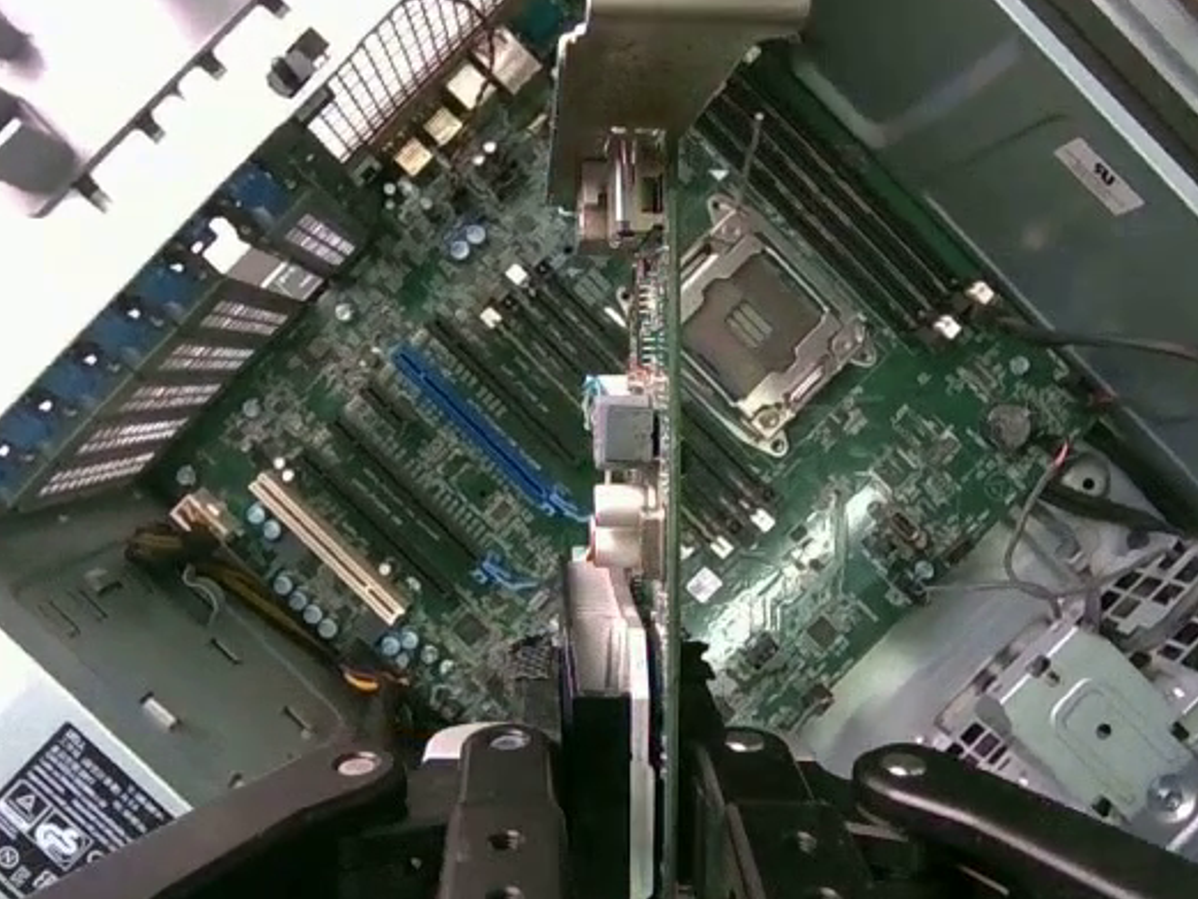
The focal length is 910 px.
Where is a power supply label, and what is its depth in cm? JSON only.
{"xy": [70, 805], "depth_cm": 25.7}
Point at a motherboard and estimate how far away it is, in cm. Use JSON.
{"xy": [398, 465], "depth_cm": 39.8}
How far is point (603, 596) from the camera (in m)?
0.143
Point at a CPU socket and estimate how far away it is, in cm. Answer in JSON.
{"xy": [771, 332], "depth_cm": 39.6}
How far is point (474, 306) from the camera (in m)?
0.395
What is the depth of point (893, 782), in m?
0.098
